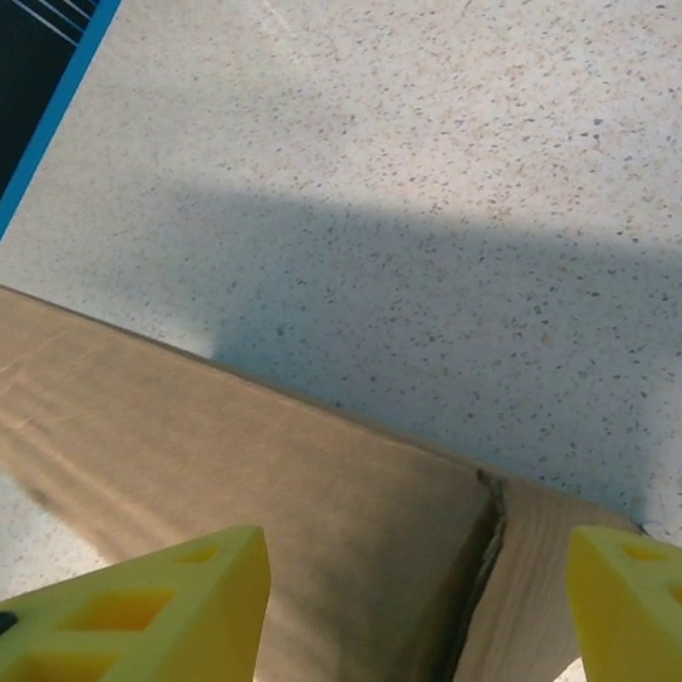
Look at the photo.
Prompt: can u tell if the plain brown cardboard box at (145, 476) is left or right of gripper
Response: Left

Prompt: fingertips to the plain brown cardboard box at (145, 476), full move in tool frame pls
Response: Left 7.9 cm, down 3.4 cm, forward 6.0 cm

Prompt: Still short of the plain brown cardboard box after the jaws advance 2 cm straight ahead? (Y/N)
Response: Y

